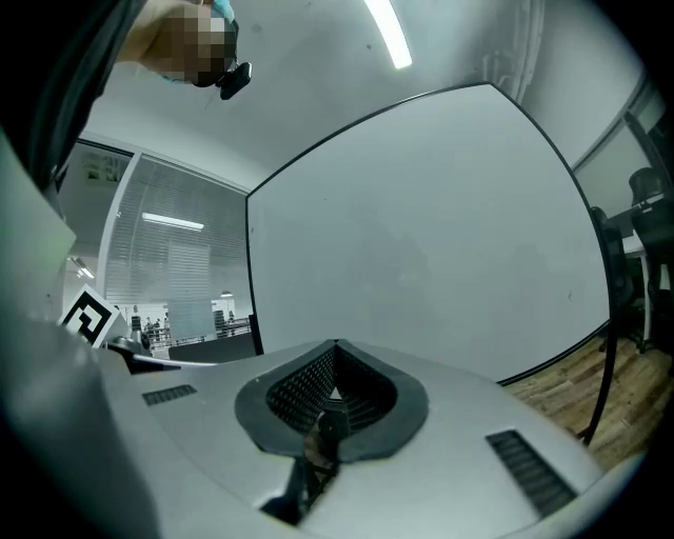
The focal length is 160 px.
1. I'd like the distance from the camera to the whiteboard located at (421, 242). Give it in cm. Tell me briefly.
The z-distance from the camera to the whiteboard located at (421, 242) is 33.6 cm.
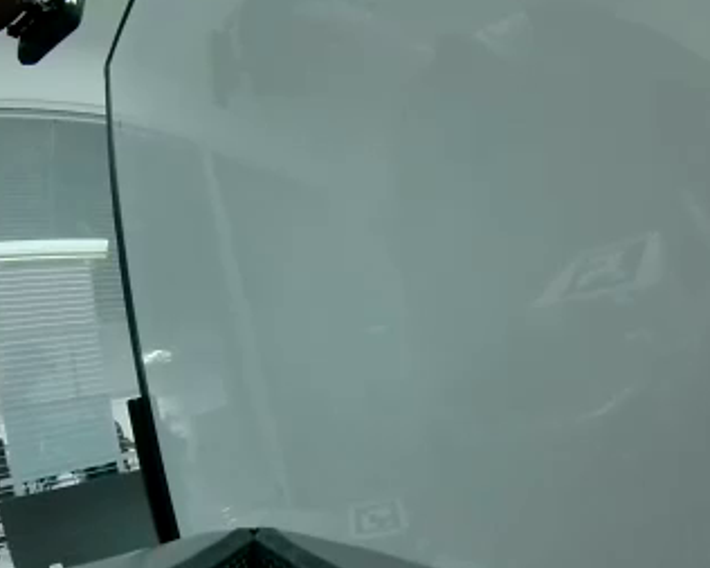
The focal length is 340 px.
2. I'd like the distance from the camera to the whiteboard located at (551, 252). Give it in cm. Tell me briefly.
The z-distance from the camera to the whiteboard located at (551, 252) is 9.6 cm.
